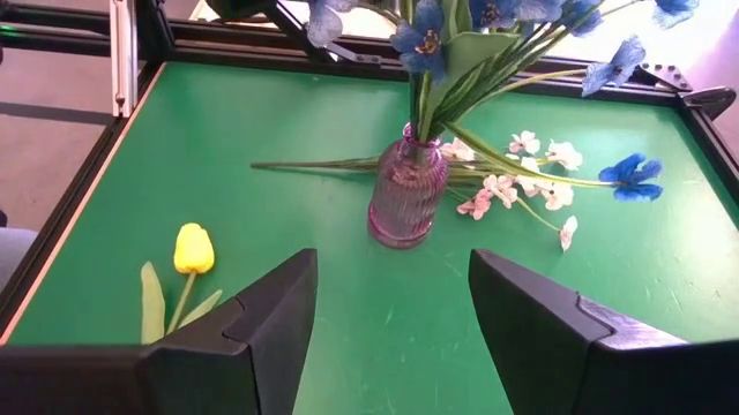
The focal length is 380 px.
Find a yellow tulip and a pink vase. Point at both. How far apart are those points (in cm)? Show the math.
Yellow tulip: pixel (193, 247), depth: about 31.7 cm
Pink vase: pixel (411, 168), depth: about 29.4 cm
Difference across the image: about 19.4 cm
Depth difference = 31.7 - 29.4 = 2.3 cm
Straight-line distance = sqrt(difference across the image^2 + depth difference^2) = sqrt(19.4^2 + 2.3^2) = 19.5 cm
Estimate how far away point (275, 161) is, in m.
0.42
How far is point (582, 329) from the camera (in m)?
0.06
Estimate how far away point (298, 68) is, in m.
0.51
